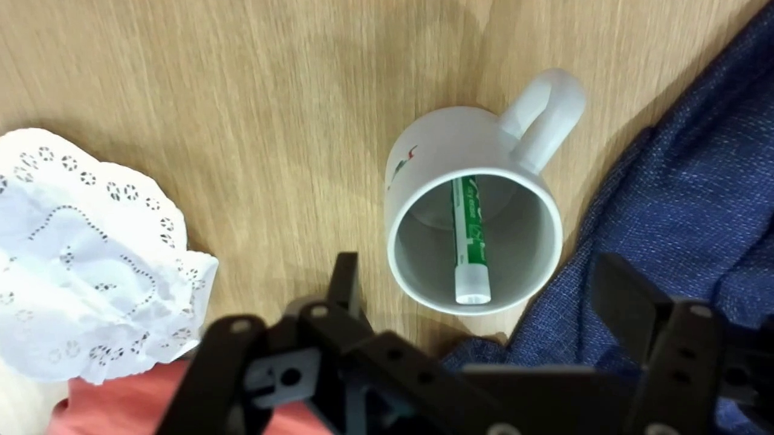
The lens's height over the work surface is 288 millimeters.
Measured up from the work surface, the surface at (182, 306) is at 20 millimeters.
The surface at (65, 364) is 21 millimeters above the work surface.
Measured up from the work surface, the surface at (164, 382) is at 26 millimeters.
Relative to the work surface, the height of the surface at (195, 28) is 0 millimeters.
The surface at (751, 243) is 20 millimeters above the work surface.
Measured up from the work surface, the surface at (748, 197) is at 21 millimeters.
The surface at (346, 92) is 0 millimeters above the work surface.
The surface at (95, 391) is 30 millimeters above the work surface.
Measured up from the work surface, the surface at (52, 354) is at 18 millimeters.
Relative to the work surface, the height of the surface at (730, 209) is 18 millimeters.
